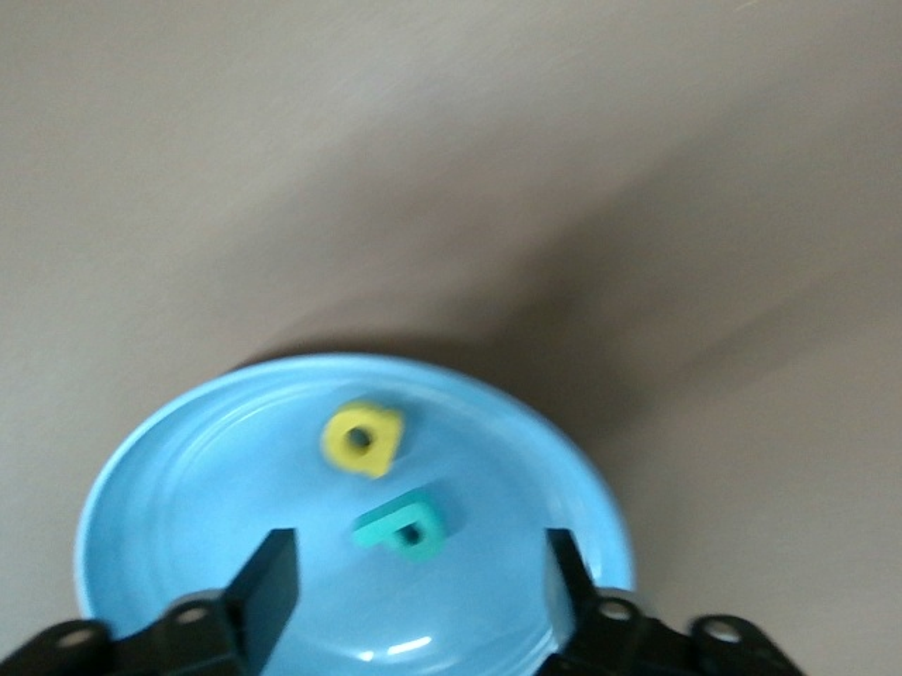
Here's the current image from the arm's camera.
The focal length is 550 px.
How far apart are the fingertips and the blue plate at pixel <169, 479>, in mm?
94 mm
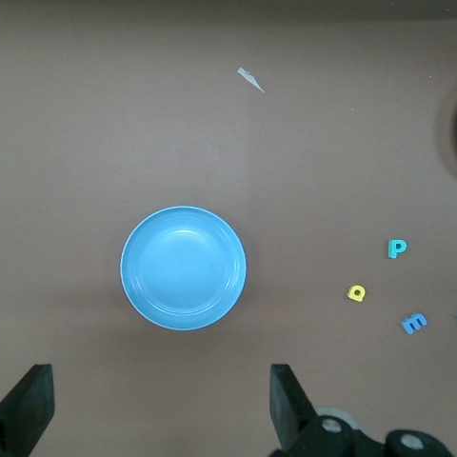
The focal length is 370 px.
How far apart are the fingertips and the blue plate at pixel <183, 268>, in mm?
433 mm
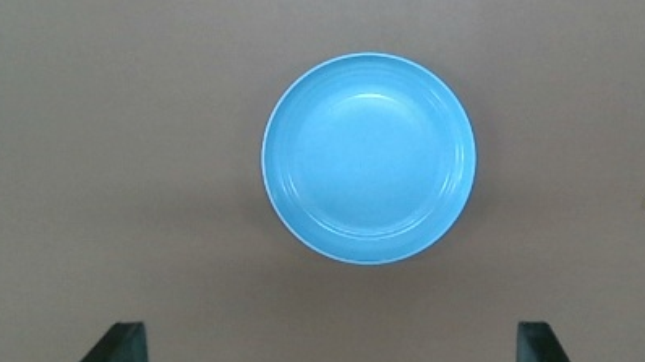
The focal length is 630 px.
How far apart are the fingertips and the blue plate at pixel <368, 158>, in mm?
433 mm
